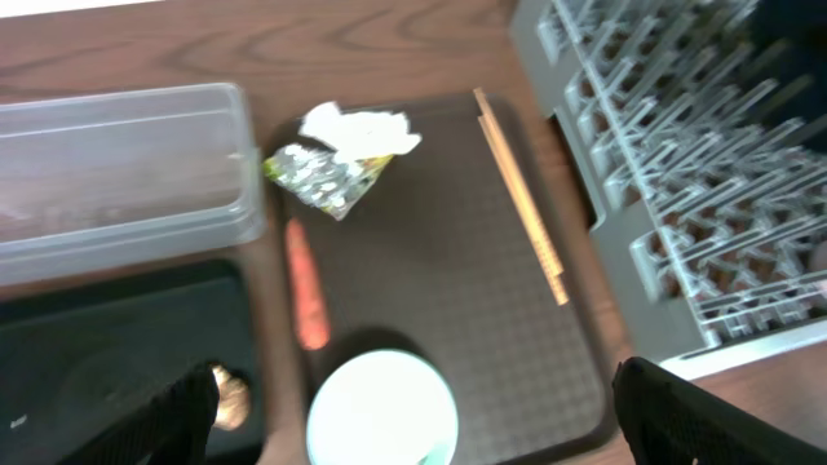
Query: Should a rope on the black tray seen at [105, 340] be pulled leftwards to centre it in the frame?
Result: no
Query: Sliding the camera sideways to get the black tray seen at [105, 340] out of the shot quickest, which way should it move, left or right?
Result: right
